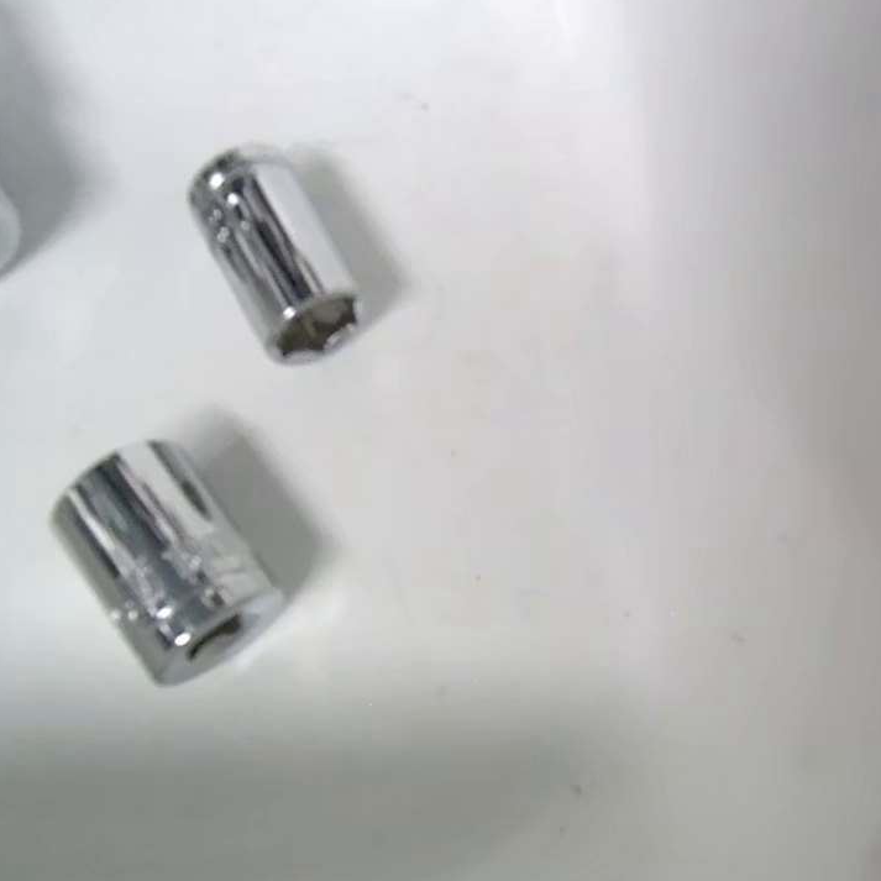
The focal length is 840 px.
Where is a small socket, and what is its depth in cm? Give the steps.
Pixel: (278, 256)
Edge pixels: (227, 278), (324, 226)
Size in pixels = √((324 - 227)² + (278 - 226)²) = 110 px
Physical size ≈ 1.3 cm
Distance = focal length × physical size / size in pixels = 840 × 1.3 / 110 = 9.9 cm
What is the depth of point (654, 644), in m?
0.10
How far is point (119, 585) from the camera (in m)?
0.09
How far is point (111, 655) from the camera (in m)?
0.10
